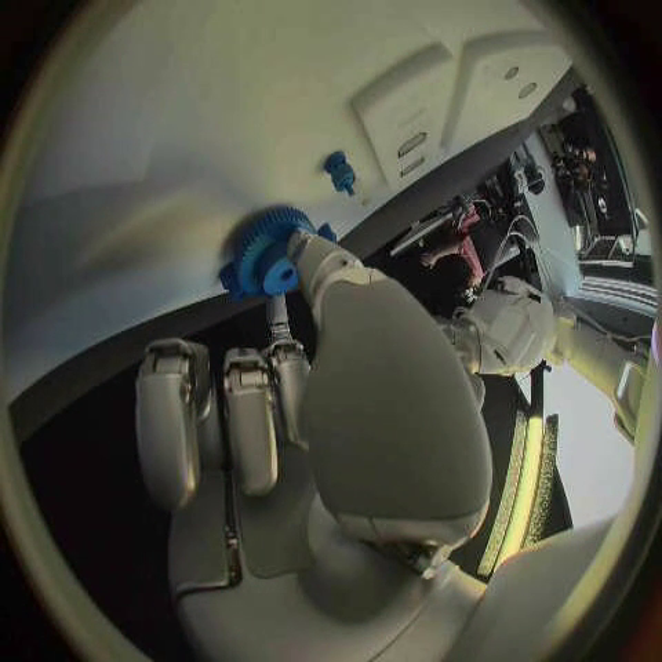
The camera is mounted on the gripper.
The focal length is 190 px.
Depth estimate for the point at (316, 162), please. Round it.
~9 cm
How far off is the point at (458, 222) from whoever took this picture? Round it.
~105 cm
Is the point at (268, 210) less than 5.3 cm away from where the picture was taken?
No
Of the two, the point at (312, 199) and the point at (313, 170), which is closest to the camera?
The point at (313, 170)
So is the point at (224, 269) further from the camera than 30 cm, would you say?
No
